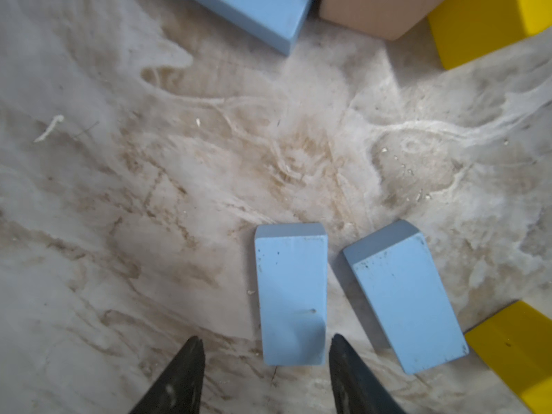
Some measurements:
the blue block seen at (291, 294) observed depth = 0.097 meters.
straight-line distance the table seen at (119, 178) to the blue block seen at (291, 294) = 0.088 meters.
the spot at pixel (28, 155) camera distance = 0.099 meters.
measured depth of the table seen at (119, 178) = 0.100 meters.
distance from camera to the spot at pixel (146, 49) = 0.088 meters.
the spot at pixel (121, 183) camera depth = 0.101 meters.
